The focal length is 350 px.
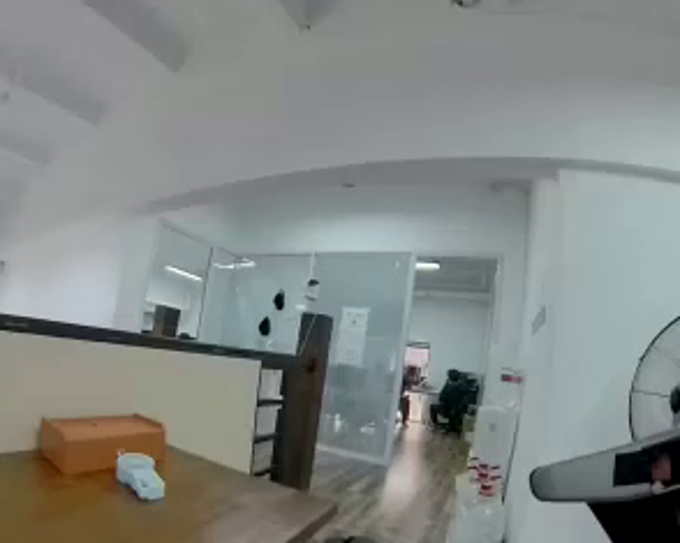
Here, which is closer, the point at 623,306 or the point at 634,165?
the point at 623,306

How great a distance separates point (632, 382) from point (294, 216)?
12.935ft

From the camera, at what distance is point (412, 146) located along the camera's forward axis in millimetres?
2030

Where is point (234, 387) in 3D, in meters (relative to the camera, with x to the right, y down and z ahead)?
(-0.391, 0.409, 1.203)

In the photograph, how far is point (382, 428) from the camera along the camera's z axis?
11.075 feet

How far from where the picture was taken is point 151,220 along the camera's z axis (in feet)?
12.086

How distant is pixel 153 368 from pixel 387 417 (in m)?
2.986

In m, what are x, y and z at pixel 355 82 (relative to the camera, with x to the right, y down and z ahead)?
(0.093, -1.293, 2.375)

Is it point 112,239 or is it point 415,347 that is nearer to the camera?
point 112,239

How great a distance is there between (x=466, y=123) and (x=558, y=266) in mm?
936

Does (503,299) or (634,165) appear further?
(503,299)

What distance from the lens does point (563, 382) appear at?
1.322 m

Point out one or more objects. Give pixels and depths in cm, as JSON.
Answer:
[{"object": "pale fan", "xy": [142, 477], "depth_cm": 49.8}]

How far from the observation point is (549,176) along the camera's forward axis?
1831 millimetres

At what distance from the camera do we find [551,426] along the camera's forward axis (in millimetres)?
1278

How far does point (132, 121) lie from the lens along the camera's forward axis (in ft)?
11.356

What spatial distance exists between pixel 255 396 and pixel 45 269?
3.949 m

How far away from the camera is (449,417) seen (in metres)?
4.120
